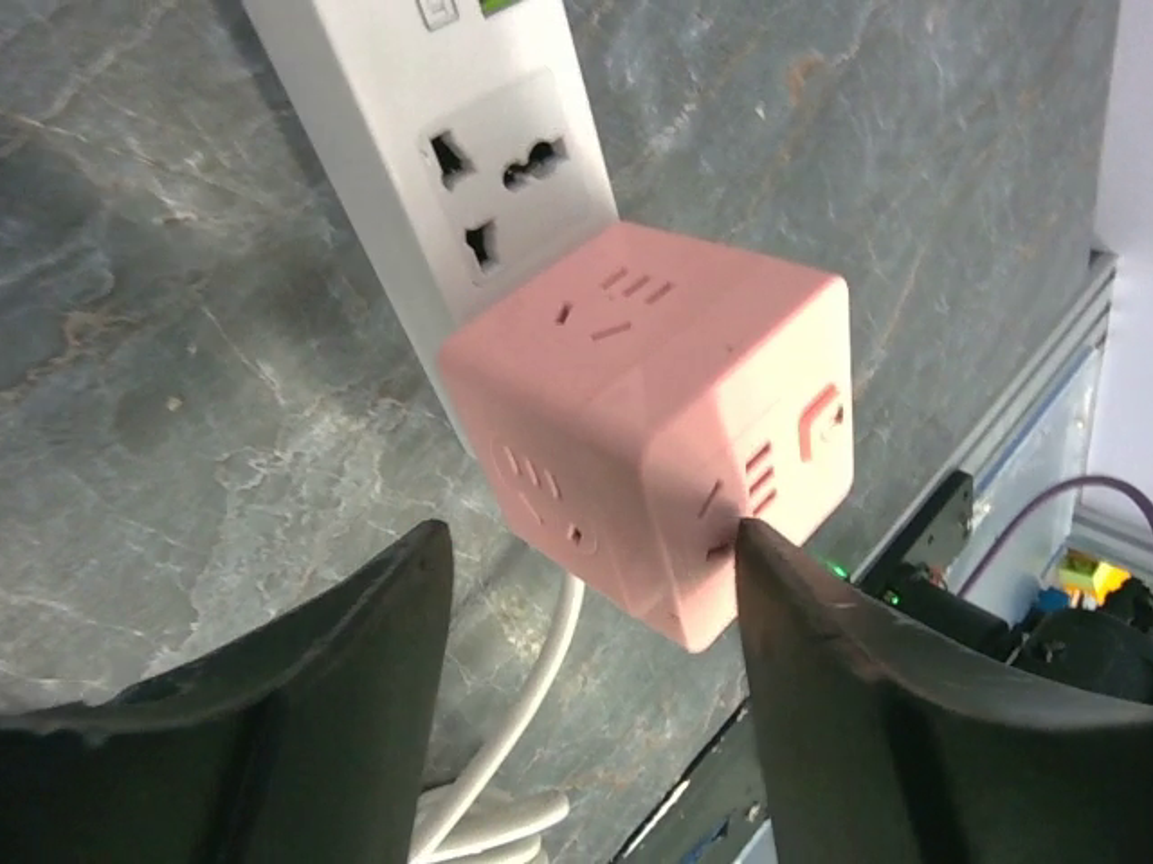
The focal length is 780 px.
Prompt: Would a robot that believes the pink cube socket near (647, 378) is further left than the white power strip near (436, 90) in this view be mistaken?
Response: Yes.

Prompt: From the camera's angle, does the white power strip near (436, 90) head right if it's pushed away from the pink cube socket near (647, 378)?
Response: No.

